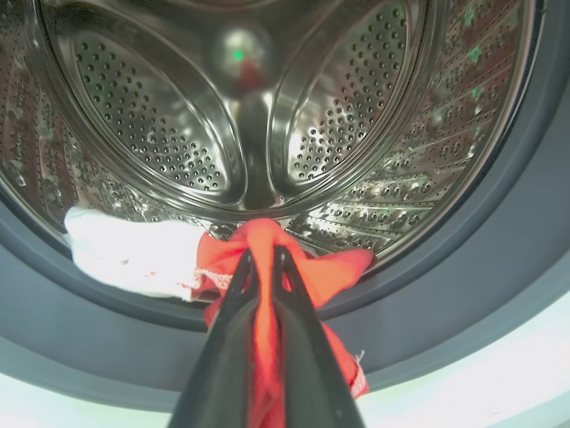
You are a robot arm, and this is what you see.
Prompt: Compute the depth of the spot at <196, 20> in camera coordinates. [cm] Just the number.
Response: 34.2

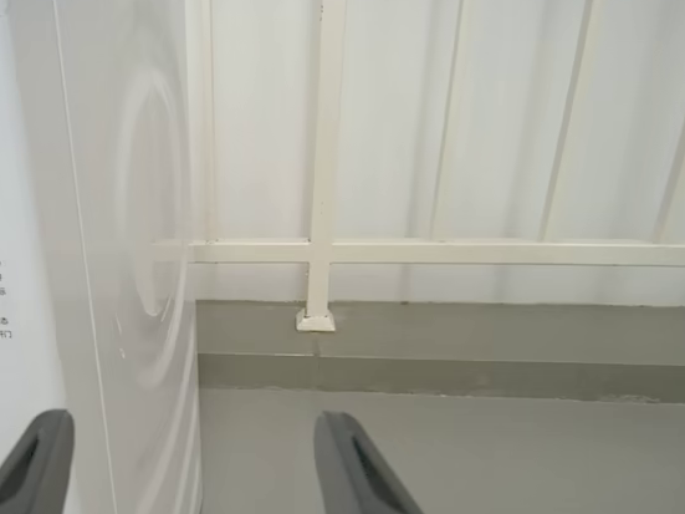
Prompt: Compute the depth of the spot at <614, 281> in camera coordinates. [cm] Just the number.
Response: 142.2

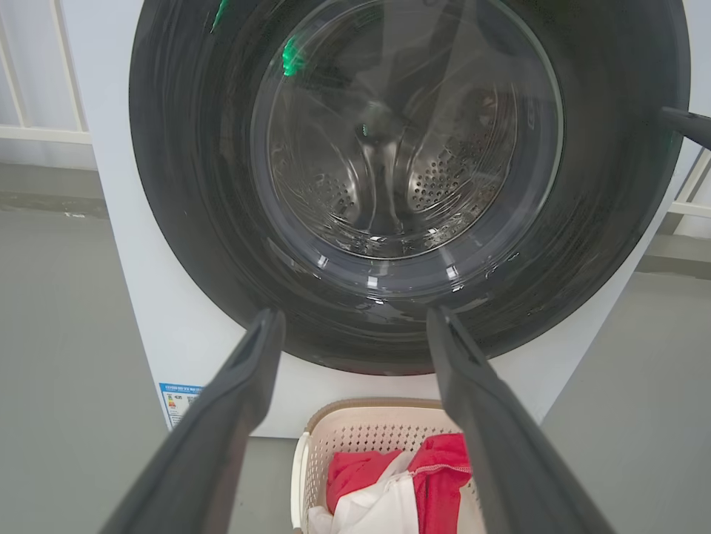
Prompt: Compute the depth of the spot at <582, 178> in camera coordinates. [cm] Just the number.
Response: 34.9

